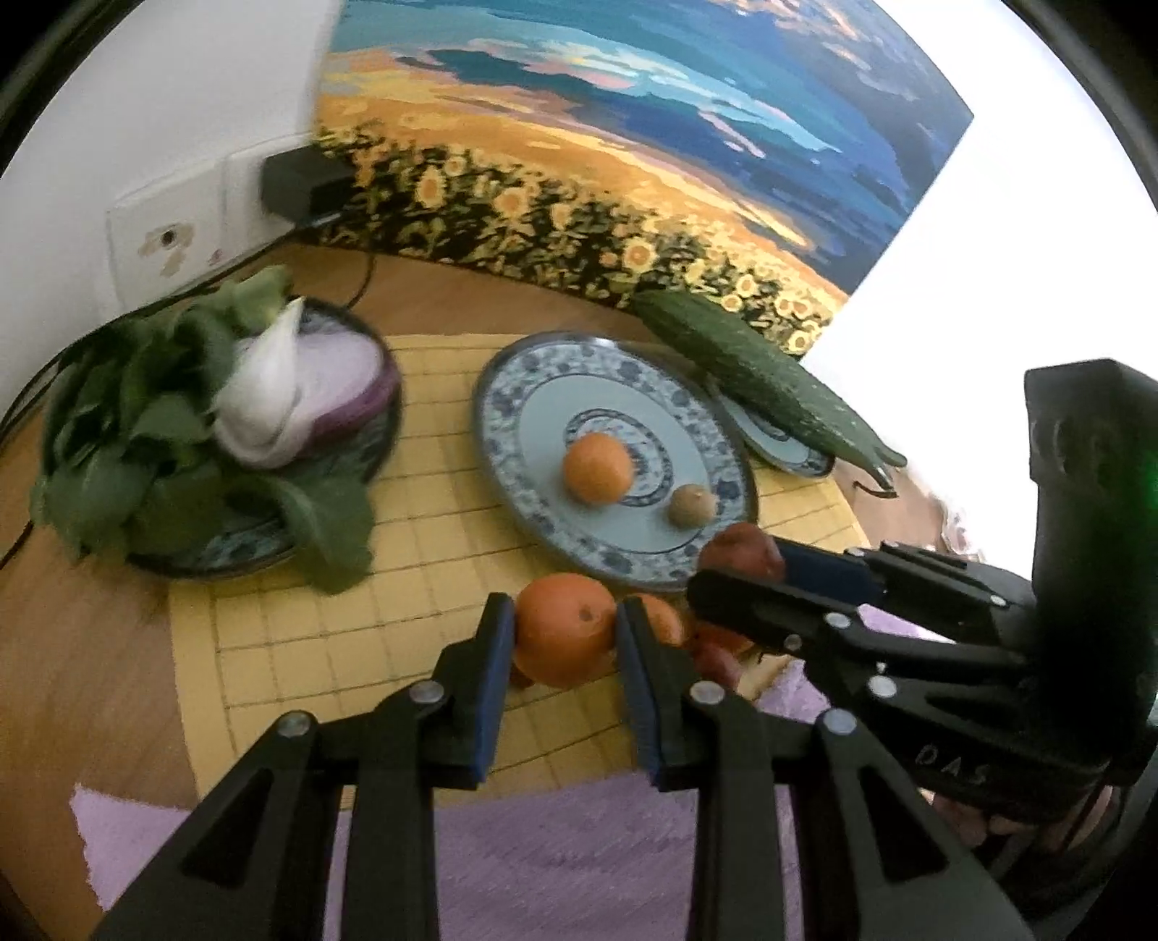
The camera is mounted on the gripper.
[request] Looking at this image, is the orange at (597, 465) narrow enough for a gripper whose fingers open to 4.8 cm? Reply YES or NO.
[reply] YES.
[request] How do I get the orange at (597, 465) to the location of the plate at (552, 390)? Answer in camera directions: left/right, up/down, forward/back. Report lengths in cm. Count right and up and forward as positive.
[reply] -2.1, 4.8, 5.5
